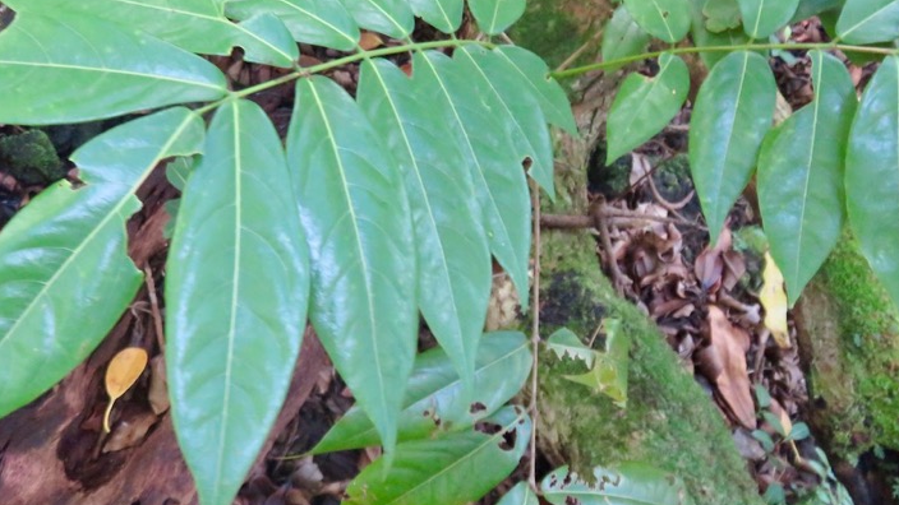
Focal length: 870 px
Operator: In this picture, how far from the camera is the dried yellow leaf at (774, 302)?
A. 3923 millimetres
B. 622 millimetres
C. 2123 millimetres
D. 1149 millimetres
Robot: B
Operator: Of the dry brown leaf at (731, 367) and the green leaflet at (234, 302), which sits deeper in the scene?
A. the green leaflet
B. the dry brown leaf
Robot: B
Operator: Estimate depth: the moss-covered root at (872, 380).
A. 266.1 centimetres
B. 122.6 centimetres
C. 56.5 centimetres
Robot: C
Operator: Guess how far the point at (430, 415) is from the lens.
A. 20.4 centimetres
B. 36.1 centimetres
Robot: B
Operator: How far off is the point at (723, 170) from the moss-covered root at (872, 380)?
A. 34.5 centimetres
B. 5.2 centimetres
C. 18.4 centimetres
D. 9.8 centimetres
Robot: A
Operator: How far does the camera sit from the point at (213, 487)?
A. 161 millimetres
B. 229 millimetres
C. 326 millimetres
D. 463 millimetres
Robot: B
